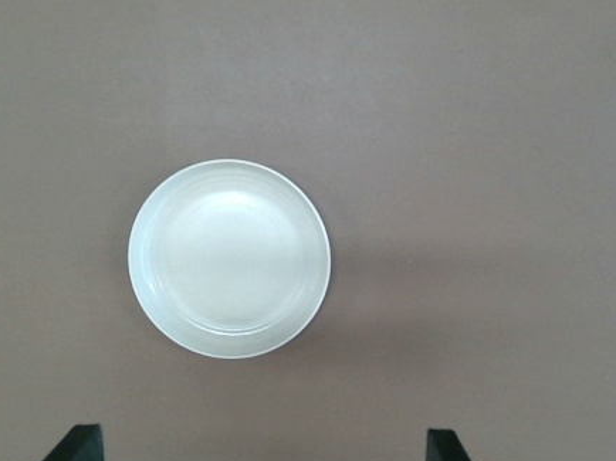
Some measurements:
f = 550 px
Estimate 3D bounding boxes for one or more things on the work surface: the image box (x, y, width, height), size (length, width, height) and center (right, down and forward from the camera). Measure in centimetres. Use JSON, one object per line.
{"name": "white plate", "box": [128, 160, 203, 199], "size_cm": [19.4, 19.3, 1.7], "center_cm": [-7.8, 2.9, 55.0]}

